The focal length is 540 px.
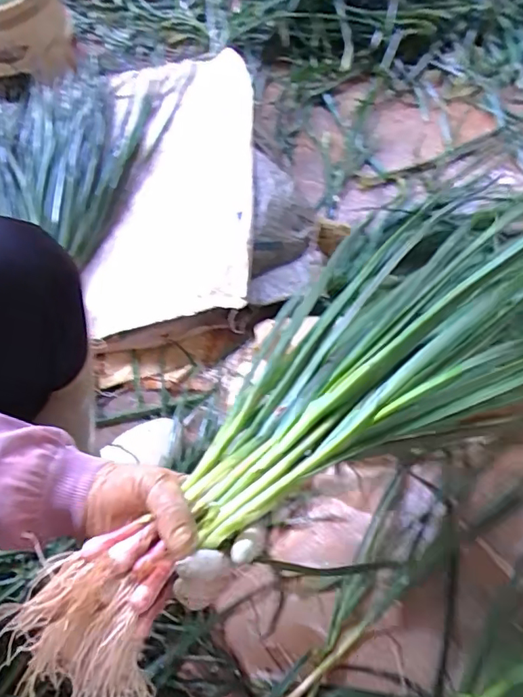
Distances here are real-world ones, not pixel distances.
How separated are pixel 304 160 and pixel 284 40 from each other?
1.010 ft

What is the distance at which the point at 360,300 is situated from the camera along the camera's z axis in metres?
0.449

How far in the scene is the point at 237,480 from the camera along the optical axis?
340 mm

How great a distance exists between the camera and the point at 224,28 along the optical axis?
122.7 centimetres

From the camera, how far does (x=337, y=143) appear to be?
3.655 feet

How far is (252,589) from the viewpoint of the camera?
61.1 cm

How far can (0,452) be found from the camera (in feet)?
1.153

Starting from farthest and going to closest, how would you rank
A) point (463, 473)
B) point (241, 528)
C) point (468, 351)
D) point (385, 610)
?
1. point (463, 473)
2. point (385, 610)
3. point (468, 351)
4. point (241, 528)

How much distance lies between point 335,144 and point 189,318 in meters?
0.518

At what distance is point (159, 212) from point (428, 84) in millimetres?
677

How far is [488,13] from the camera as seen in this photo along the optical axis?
124.4cm

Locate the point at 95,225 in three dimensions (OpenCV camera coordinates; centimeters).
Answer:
(-29.1, -21.3, 92.4)

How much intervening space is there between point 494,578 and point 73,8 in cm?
139.6

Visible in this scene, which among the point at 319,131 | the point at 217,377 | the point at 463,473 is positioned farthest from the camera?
the point at 319,131

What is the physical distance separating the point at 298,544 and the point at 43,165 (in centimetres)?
78.8

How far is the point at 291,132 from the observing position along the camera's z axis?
1096mm

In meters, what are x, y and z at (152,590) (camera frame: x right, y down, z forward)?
(-0.064, 0.142, 0.303)

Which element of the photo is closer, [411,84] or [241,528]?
[241,528]

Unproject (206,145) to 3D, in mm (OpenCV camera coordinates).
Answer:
(-96, -339, 923)

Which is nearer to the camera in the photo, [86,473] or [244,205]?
[86,473]

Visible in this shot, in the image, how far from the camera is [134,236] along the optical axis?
0.905 meters

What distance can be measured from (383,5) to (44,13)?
684mm

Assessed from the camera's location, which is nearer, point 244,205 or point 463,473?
point 463,473
